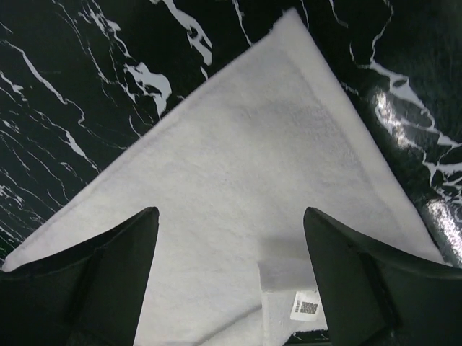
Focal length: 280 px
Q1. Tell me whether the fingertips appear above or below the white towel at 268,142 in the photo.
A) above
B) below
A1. B

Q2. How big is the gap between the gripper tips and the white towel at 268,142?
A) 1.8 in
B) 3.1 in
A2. B

